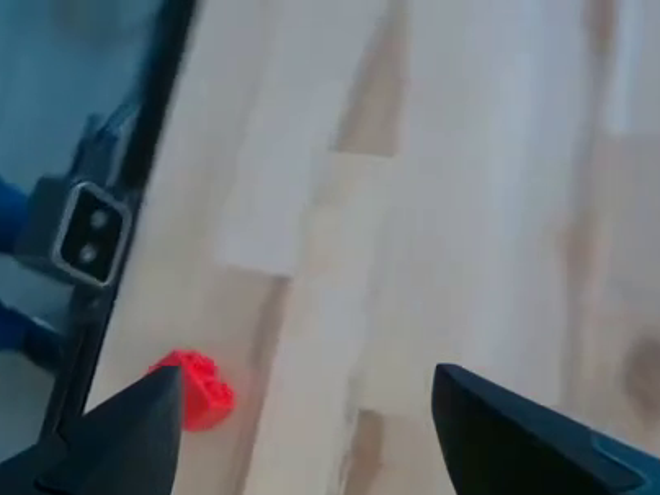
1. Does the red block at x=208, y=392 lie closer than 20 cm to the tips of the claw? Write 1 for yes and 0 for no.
1
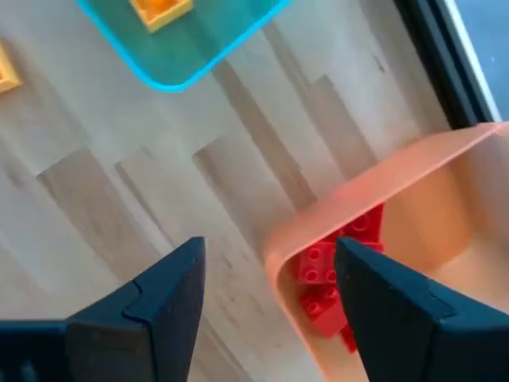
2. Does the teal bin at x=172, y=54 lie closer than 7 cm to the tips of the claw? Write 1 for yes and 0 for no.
0
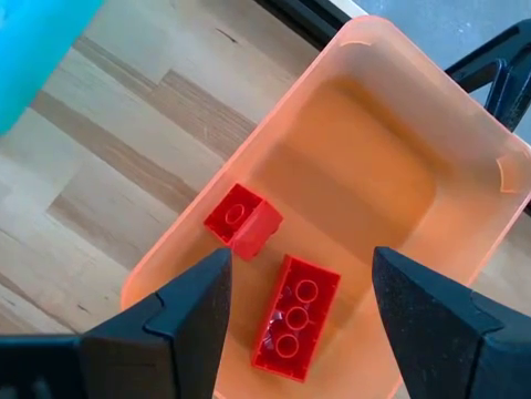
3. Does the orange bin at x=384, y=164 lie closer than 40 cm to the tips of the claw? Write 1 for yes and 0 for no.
1
